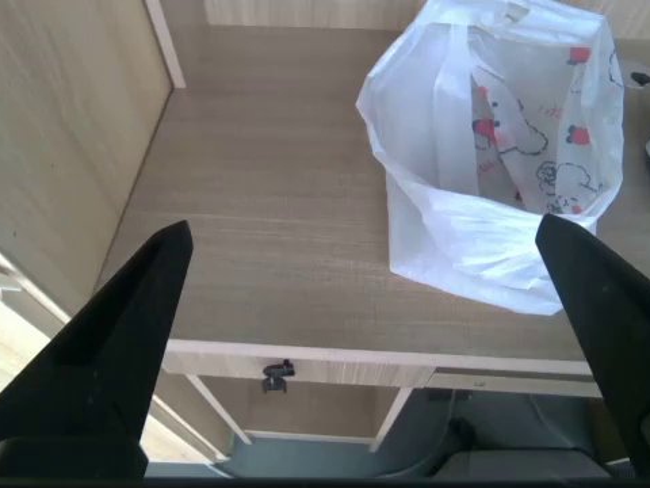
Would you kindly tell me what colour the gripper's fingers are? The gripper's fingers are black.
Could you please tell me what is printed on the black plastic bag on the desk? The plastic bag on the desk is actually white rather than black, and red and dark cartoon-like designs can be seen inside it.
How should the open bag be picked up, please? Please grip it gently by its upper edge and lift it slowly upright, so that the thin material doesn't tear and nothing spills out.
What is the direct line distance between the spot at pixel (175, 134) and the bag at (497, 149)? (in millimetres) 341mm
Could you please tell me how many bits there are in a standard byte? Eight bits.
